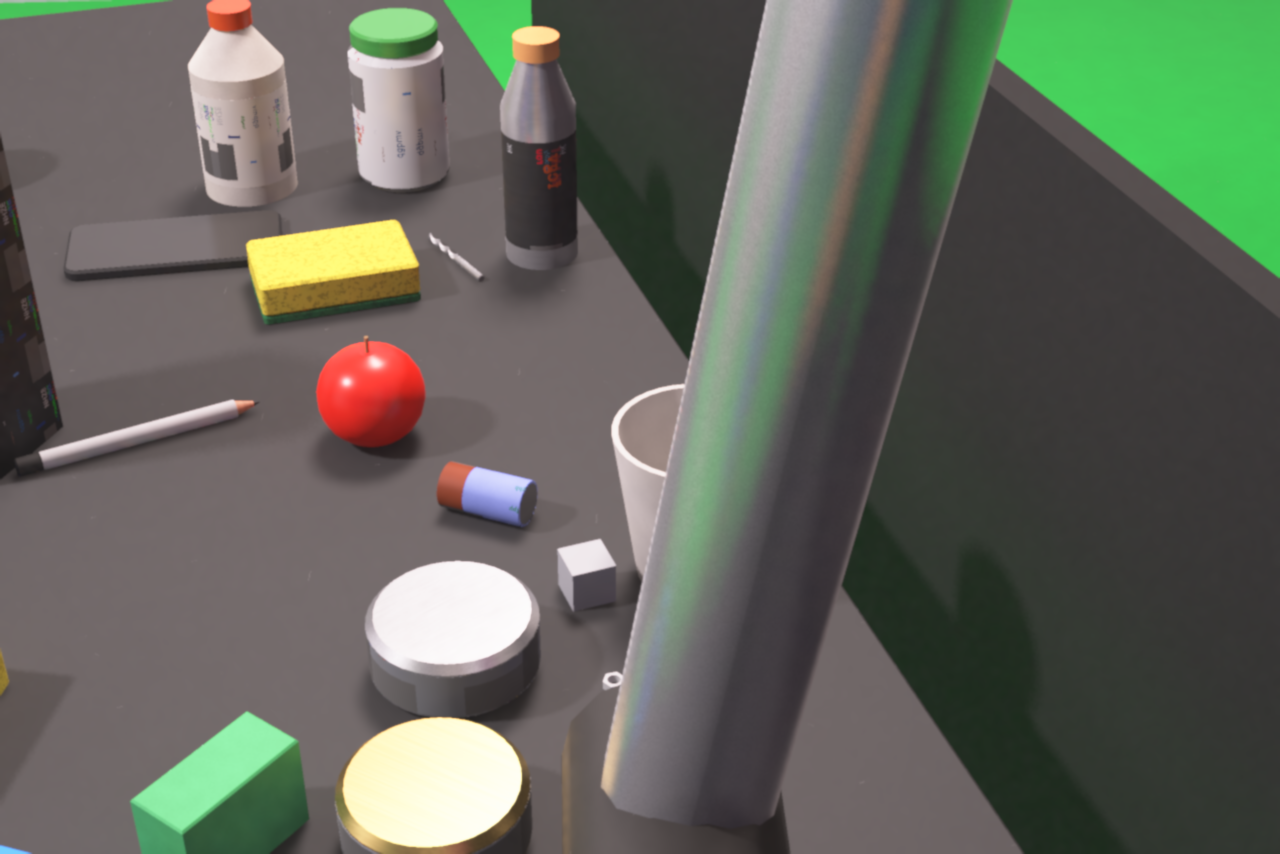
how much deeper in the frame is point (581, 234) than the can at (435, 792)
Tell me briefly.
By about 49.6 centimetres.

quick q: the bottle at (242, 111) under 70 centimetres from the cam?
No

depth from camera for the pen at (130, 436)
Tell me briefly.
Around 103.7 centimetres.

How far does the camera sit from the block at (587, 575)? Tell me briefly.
Roughly 91.2 centimetres from the viewpoint.

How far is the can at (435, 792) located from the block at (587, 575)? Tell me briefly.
About 17.7 centimetres, straight-line.

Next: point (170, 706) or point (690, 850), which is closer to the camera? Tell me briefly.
Point (690, 850), it seems.

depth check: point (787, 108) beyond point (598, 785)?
No

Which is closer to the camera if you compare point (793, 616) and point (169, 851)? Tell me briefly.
Should be point (793, 616).

